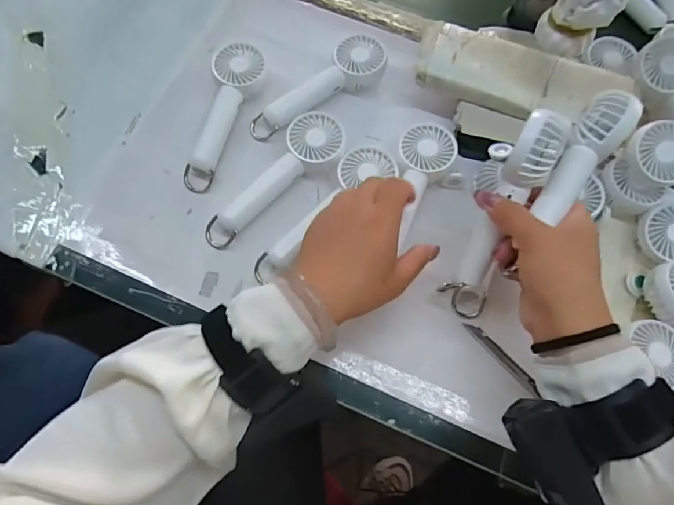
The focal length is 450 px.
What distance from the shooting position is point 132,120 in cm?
47.0

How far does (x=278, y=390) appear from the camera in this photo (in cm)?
32.0

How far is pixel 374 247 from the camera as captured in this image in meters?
0.323

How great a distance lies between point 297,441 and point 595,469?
1.146 ft

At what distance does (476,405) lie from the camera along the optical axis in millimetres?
375

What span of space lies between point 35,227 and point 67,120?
124mm

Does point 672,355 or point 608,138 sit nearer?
point 608,138

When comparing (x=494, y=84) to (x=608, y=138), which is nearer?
(x=608, y=138)

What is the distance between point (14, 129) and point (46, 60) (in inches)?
3.66

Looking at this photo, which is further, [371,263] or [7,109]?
[7,109]

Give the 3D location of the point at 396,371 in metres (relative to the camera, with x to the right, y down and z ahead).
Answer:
(0.051, 0.102, 0.385)

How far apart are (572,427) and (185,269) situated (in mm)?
324

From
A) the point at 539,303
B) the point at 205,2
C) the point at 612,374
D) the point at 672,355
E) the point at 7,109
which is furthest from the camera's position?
the point at 205,2

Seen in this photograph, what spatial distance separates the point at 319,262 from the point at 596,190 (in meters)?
0.286

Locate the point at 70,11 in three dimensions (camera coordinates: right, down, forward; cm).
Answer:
(-31.0, -28.0, 52.4)

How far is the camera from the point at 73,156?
45.4 cm

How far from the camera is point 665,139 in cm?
40.2

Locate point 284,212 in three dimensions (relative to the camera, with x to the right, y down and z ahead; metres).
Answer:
(-0.051, -0.039, 0.433)

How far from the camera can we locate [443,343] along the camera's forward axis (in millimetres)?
395

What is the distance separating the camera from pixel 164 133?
1.524ft

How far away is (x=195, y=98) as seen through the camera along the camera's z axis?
48.2 centimetres

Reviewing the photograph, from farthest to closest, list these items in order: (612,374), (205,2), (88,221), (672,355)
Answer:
(205,2), (88,221), (672,355), (612,374)

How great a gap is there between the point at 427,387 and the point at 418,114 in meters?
0.280
